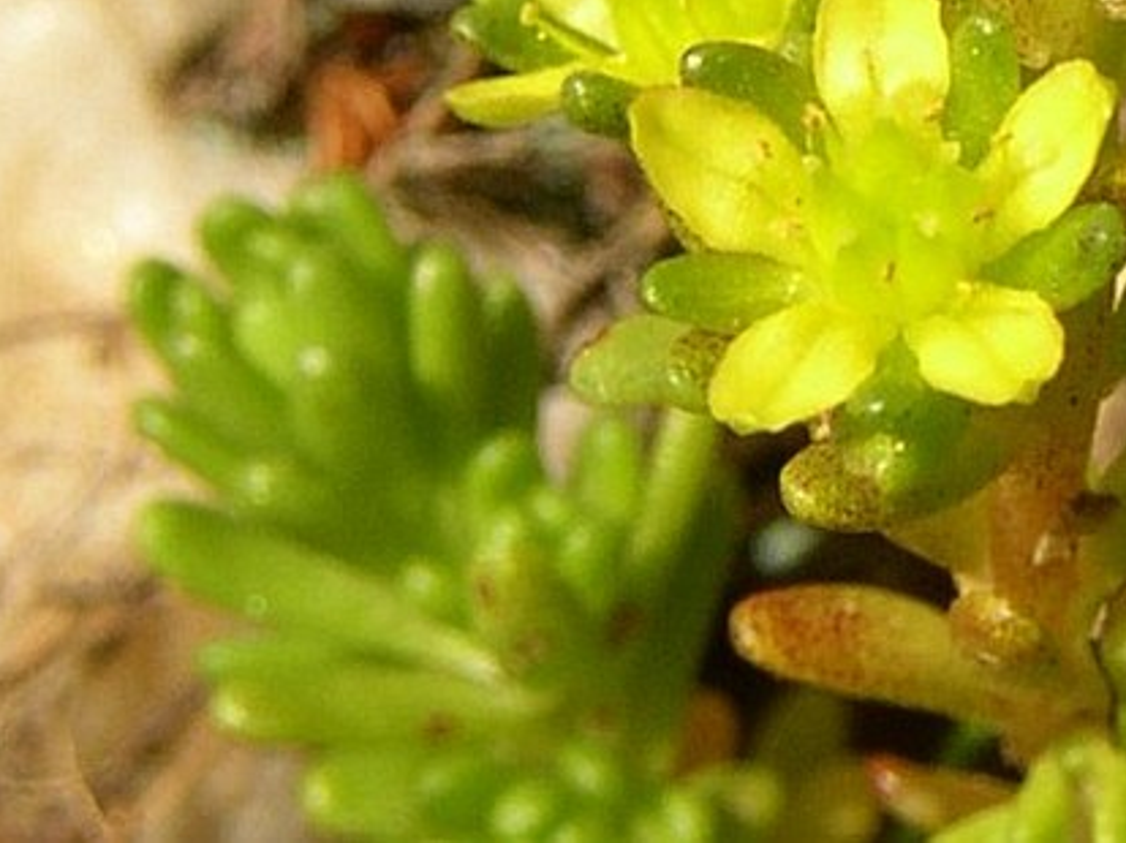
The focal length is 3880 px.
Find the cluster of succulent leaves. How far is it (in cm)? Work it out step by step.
Position in the image: (431, 545)
Opposite edges: (202, 224), (670, 838)
Size in the image = √((670 − 202)² + (838 − 224)²) = 772 px
Physical size ≈ 1.7 cm
Depth = focal length × physical size ÷ size in the image = 3880 × 1.7 ÷ 772 = 8.5 cm
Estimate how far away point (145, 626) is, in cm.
10.3
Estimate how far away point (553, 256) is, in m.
0.104
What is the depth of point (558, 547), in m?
0.081
